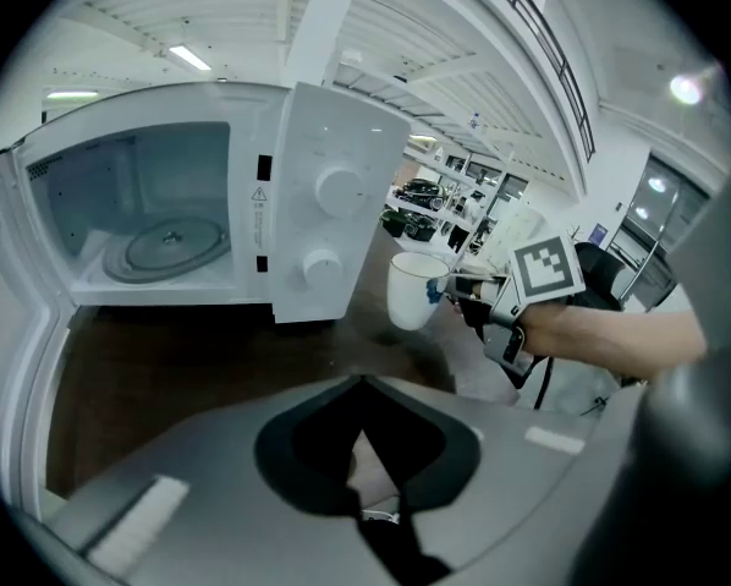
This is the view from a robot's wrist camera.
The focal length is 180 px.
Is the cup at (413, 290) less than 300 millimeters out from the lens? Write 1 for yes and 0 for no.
1
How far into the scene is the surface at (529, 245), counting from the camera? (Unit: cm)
15.8 centimeters.
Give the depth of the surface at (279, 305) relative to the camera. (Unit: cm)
20.0 centimeters.
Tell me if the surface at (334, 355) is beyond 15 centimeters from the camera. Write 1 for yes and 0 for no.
1
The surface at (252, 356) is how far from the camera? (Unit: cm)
18.4 centimeters.
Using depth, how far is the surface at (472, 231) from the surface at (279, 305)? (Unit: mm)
2326 millimeters.
